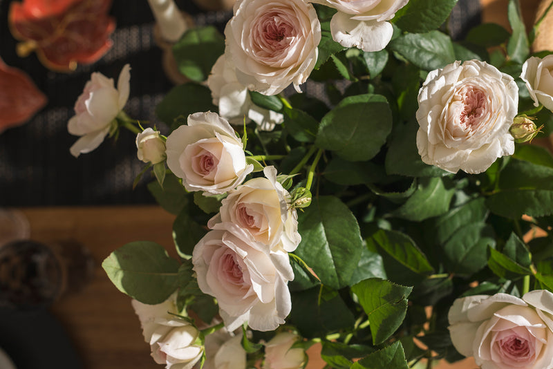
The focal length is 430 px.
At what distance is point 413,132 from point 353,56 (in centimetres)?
8

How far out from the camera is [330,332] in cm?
33

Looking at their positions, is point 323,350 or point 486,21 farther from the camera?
point 486,21

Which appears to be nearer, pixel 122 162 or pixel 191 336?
pixel 191 336

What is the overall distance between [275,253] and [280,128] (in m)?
0.15

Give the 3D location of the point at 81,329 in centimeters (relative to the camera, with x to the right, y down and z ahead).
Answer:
(-29, 21, 64)

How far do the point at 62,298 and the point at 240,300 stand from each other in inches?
19.7

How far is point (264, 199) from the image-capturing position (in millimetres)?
240

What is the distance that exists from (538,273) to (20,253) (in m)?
0.59

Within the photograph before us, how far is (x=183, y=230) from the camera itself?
1.13 feet

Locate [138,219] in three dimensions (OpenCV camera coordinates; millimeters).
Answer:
(-202, 51, 633)

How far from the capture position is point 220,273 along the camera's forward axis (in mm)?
251

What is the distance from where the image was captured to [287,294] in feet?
0.79

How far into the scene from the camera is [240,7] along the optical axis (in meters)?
0.25

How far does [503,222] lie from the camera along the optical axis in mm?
372

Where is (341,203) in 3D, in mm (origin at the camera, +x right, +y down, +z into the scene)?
(46, 13, 306)

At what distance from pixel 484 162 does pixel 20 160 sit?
26.6 inches

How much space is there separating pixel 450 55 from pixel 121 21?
54cm

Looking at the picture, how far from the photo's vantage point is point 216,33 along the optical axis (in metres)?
0.40

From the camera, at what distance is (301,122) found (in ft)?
1.03

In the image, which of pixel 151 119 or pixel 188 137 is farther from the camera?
pixel 151 119

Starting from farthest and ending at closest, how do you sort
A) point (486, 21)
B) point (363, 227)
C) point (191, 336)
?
point (486, 21) → point (363, 227) → point (191, 336)

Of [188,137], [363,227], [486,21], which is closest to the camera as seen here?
[188,137]
